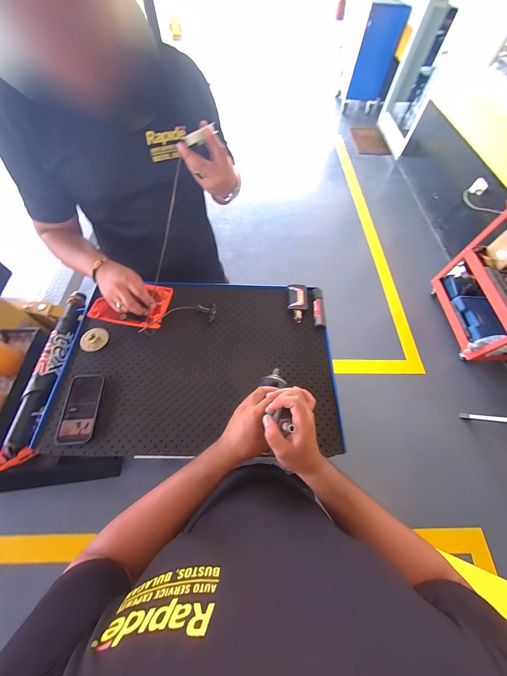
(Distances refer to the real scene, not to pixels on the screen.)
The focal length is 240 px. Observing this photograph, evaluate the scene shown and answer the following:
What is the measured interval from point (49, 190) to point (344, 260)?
1.858 metres

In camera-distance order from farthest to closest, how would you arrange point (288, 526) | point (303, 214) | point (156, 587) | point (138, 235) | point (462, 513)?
point (303, 214) > point (462, 513) > point (138, 235) > point (288, 526) > point (156, 587)

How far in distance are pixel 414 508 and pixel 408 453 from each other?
373 mm

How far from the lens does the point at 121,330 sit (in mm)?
641

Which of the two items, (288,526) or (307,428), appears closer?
(288,526)

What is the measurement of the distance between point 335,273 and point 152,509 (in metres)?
1.865

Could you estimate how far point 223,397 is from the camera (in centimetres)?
56.5

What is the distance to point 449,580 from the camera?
303mm

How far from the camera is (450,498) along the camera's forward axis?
1.554 meters

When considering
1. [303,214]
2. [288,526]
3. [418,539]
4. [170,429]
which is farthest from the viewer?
[303,214]

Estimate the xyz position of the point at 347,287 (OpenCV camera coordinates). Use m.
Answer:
(0.732, -0.394, 1.840)

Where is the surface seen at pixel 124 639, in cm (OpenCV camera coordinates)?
(-9.7, 22.8, 17.8)

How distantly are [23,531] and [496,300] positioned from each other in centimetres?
293.3

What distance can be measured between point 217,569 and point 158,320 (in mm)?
507

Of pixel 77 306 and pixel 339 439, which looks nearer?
pixel 339 439

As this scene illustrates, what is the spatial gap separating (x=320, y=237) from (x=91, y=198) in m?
1.951

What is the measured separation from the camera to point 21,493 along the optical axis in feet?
4.268

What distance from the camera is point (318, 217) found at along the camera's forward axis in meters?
2.423

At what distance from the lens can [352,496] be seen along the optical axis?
0.362 metres

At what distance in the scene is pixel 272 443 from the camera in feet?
1.178

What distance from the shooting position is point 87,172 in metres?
0.512

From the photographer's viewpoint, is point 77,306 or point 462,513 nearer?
point 77,306

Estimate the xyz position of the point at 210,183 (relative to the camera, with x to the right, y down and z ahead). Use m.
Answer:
(-0.096, -0.347, 0.528)
